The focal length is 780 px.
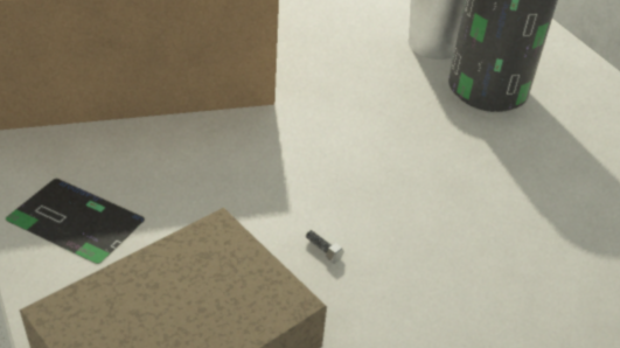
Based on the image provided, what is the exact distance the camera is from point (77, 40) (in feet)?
2.048

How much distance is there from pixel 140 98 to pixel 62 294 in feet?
0.771

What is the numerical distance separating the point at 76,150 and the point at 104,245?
0.113m

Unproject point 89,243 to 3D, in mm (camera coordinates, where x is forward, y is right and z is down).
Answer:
(574, -158, 50)

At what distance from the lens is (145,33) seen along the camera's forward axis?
2.080ft

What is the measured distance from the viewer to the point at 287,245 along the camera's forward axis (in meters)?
0.584

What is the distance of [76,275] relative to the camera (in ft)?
1.812

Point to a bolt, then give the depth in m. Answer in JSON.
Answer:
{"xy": [326, 246], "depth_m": 0.573}

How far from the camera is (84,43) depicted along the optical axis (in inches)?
24.71

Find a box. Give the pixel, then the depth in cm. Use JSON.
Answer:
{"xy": [173, 336], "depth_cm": 46.5}

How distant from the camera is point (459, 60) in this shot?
71.4cm

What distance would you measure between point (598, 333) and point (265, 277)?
0.239 m

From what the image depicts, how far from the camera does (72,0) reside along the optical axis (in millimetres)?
601

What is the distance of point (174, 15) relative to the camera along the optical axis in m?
0.629

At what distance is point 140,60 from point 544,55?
420 millimetres

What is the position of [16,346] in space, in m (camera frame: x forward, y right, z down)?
(0.507, -0.184, 0.109)
